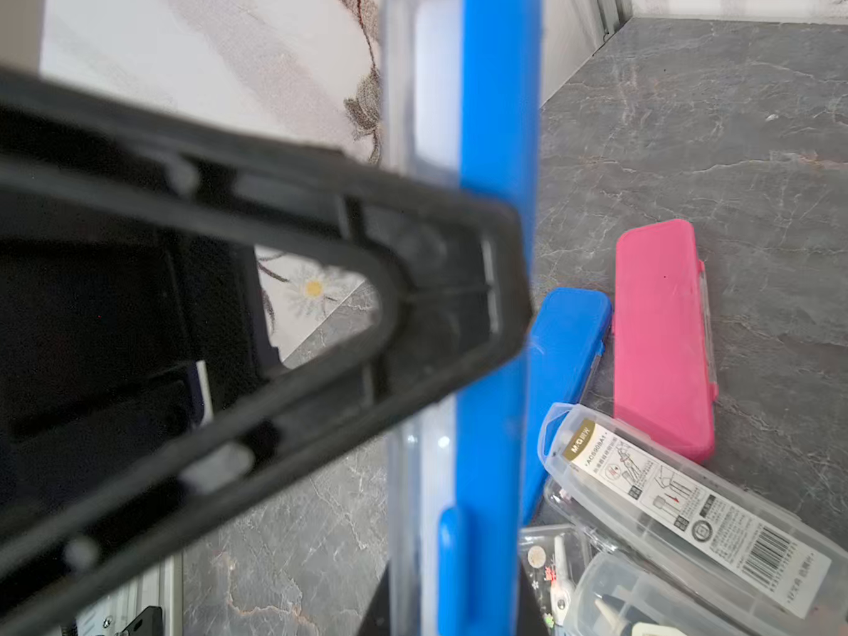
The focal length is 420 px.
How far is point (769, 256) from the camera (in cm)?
26.9
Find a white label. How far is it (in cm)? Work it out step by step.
Pixel: (783, 567)
Edges: (682, 537), (713, 491)
Apparent size = √((713 − 682)² + (537 − 491)²) = 55 px
Physical size ≈ 2.3 cm
Distance = focal length × physical size / apparent size = 420 × 2.3 / 55 = 17.6 cm
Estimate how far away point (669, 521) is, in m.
0.189
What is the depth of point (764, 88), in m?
0.340
